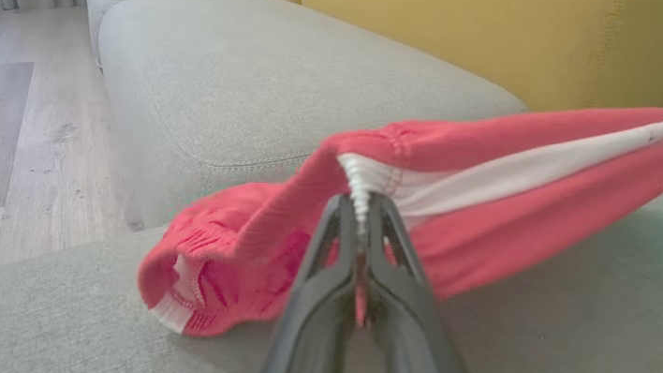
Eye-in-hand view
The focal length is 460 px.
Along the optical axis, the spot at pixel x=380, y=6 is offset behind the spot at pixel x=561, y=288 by 0.850 m.
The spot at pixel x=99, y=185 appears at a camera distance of 1.085 m.
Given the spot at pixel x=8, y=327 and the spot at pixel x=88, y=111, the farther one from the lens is the spot at pixel x=88, y=111.
